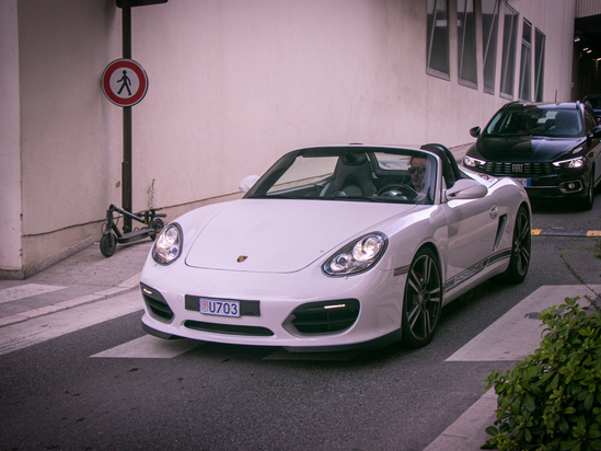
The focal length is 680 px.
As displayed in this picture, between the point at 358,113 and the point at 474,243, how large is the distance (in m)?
11.2

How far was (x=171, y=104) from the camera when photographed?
976cm

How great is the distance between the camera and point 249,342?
3.89m

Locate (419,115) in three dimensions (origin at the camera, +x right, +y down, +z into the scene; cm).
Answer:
(350, -323, 2002)

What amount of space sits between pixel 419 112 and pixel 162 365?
17.0 m

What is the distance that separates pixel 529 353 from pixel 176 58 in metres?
7.18

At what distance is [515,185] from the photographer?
21.7 feet

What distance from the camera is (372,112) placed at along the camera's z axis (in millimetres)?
16977

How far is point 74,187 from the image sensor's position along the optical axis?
26.1 feet

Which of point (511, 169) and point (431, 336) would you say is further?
point (511, 169)

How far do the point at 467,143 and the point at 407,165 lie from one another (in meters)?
20.0

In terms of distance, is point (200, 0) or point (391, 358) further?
point (200, 0)

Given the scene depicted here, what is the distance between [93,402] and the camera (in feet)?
11.7

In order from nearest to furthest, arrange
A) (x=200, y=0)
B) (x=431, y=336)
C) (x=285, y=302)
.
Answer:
(x=285, y=302) < (x=431, y=336) < (x=200, y=0)

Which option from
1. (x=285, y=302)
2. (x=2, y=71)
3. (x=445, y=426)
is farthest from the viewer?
(x=2, y=71)

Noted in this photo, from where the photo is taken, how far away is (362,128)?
16.5 m

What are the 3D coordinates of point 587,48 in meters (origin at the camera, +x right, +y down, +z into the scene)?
(21.66, -13.35, 51.48)

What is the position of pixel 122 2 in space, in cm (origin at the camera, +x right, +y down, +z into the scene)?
(-212, -264, 811)

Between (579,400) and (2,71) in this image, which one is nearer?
(579,400)

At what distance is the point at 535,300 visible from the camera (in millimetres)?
5762

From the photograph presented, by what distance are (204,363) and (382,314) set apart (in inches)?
44.1

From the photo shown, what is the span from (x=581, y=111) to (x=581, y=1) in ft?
123

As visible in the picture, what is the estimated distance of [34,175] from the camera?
728cm
